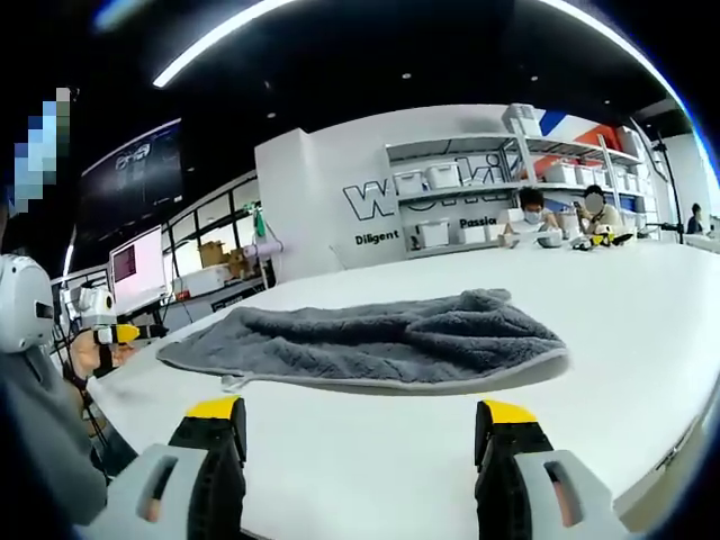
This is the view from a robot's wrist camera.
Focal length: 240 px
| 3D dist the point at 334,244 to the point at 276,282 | 0.907 m |
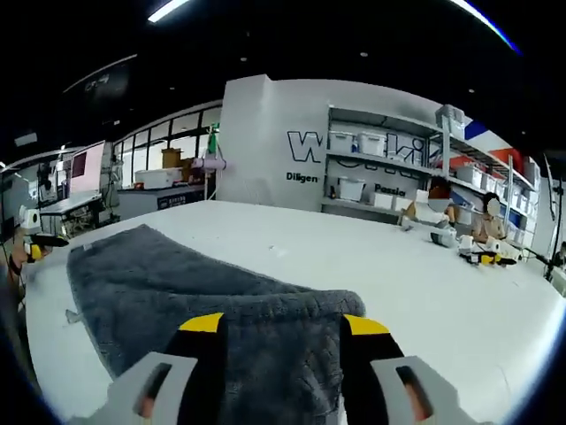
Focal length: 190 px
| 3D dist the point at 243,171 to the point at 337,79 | 2.061 m |
